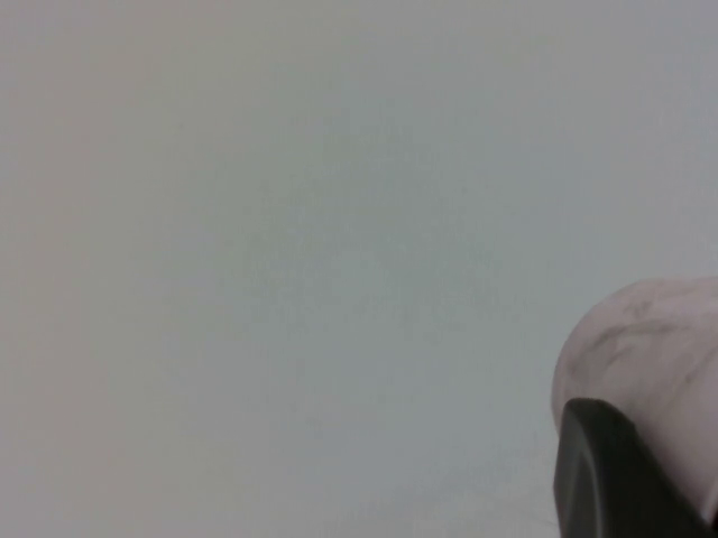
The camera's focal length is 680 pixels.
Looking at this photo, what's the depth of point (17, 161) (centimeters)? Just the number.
31.8
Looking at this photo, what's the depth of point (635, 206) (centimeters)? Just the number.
31.8
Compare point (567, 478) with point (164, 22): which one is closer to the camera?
point (567, 478)
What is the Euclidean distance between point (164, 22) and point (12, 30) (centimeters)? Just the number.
7.0
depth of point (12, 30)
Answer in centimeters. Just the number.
31.9
